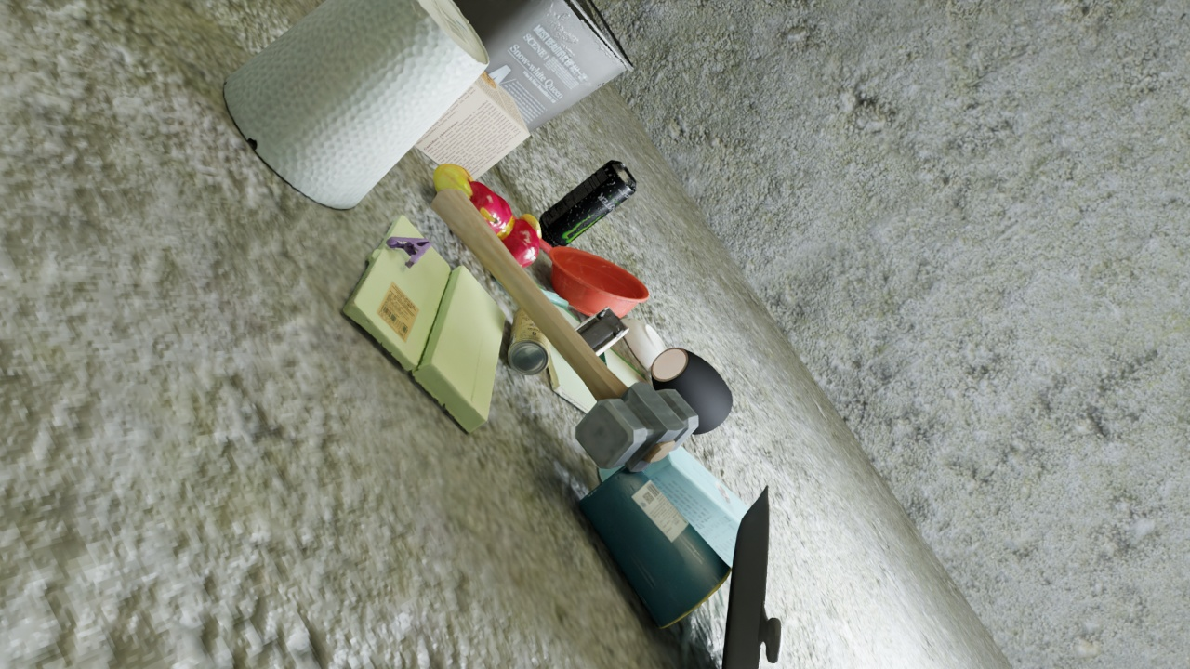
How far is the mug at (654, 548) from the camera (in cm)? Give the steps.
Edge pixels: (598, 484), (700, 604)
Real size ≈ 13.0 cm
Size in the image = √((700 - 598)² + (604 - 484)²) = 157 px
Focal length ≈ 850 px
Depth = focal length × real size / size in the image = 850 × 13.0 / 157 = 70.4 cm
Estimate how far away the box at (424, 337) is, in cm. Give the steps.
Edge pixels: (367, 256), (494, 380)
Real size ≈ 14.2 cm
Size in the image = √((494 - 367)² + (380 - 256)²) = 177 px
Depth = focal length × real size / size in the image = 850 × 14.2 / 177 = 68.2 cm
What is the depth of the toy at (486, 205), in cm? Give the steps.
Edge pixels: (441, 164), (540, 252)
Real size ≈ 13.5 cm
Size in the image = √((540 - 441)² + (252 - 164)²) = 132 px
Depth = focal length × real size / size in the image = 850 × 13.5 / 132 = 86.9 cm
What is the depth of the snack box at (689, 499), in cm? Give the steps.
Edge pixels: (644, 470), (731, 565)
Real size ≈ 12.5 cm
Size in the image = √((731 - 644)² + (565 - 470)²) = 129 px
Depth = focal length × real size / size in the image = 850 × 12.5 / 129 = 82.4 cm
